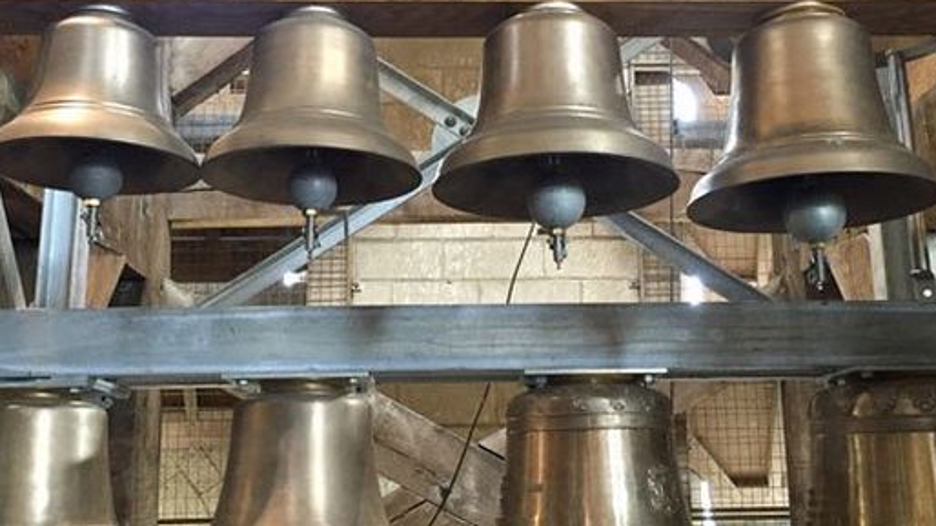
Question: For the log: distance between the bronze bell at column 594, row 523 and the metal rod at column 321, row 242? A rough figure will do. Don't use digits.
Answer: One hundred twenty-two centimetres

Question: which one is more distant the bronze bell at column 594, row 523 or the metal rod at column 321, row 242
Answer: The metal rod

